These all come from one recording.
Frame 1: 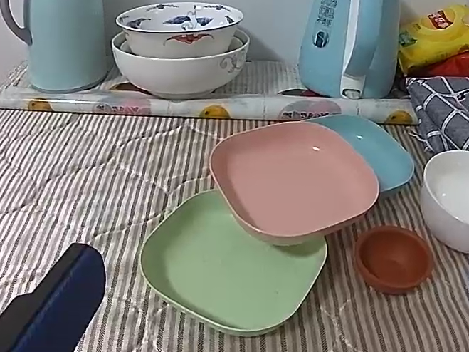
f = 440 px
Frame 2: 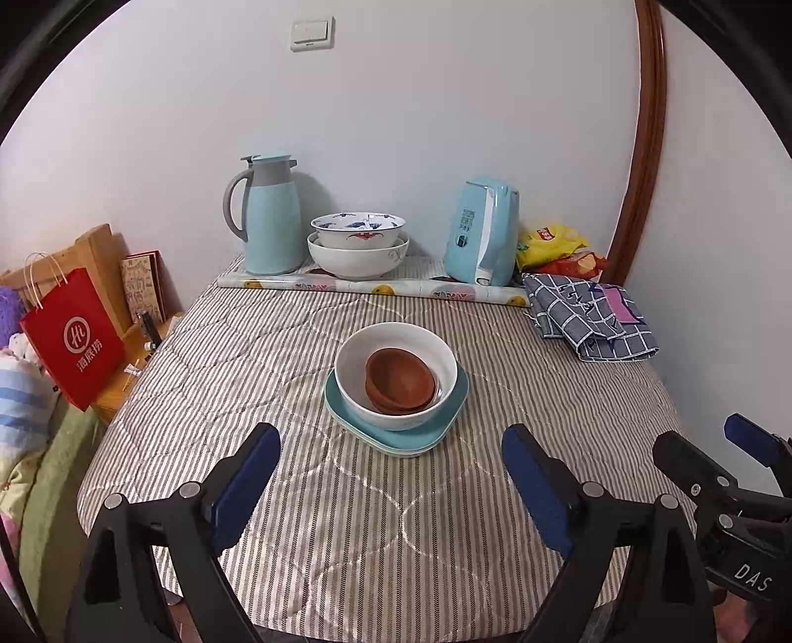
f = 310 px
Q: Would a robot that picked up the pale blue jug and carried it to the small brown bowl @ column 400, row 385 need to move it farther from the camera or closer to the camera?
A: closer
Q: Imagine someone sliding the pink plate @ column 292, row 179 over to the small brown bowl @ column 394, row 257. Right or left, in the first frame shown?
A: right
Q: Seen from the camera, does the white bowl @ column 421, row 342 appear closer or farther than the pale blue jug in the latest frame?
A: closer
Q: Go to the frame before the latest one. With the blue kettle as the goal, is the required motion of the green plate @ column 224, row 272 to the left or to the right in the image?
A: right
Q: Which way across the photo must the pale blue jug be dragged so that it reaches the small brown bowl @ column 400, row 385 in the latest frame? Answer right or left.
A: right
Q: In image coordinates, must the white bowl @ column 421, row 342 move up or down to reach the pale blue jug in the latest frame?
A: up
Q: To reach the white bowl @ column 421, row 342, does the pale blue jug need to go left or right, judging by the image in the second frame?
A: right
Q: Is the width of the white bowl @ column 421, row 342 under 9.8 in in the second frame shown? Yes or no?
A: yes
